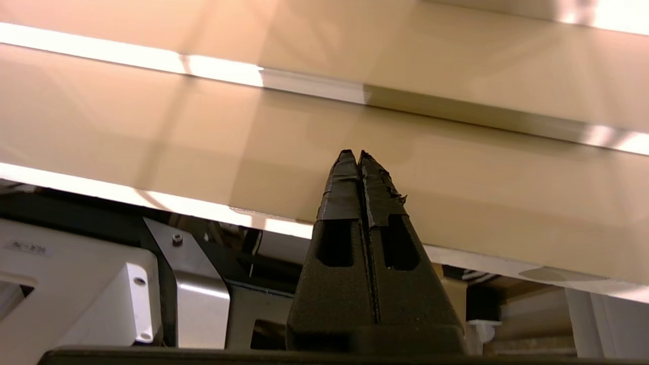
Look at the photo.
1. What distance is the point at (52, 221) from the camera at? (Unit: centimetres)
29.6cm
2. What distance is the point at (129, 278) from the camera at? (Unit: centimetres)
29.9cm
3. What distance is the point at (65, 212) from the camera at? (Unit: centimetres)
30.3cm
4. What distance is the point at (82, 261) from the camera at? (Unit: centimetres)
28.5cm
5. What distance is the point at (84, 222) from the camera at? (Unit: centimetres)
29.9cm
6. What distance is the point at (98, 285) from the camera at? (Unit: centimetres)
27.6cm
